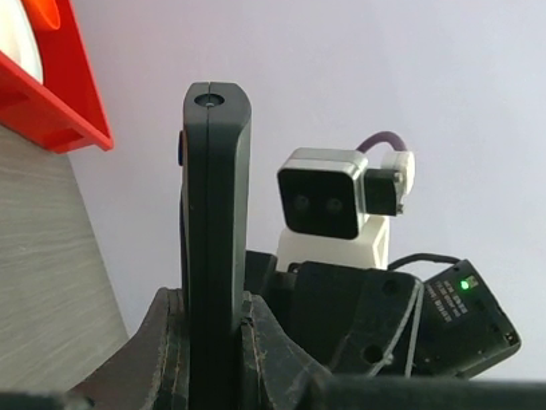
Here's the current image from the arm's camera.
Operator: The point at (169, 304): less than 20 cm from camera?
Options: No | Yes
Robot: Yes
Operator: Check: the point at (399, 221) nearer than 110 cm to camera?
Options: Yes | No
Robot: Yes
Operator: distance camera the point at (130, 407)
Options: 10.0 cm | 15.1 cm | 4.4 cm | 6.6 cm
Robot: 6.6 cm
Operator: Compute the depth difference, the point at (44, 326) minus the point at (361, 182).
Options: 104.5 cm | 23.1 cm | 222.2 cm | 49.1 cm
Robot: 23.1 cm
